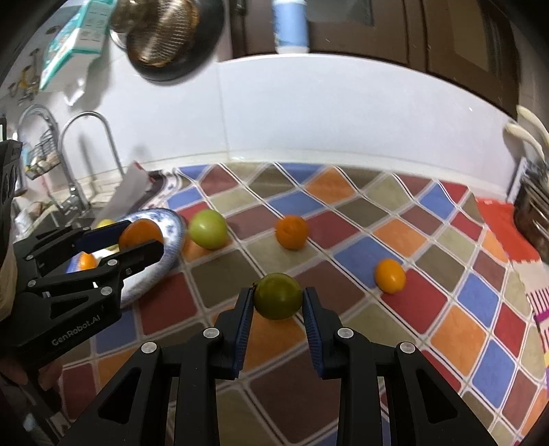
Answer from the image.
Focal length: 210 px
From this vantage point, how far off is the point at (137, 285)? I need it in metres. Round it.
Estimated at 0.21 metres.
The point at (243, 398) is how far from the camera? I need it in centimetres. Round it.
13 centimetres.
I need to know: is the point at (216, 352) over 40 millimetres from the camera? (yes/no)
yes
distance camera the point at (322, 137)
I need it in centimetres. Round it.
35 centimetres, roughly.
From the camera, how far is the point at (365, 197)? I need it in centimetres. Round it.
Looks like 35 centimetres.
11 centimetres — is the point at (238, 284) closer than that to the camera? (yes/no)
no
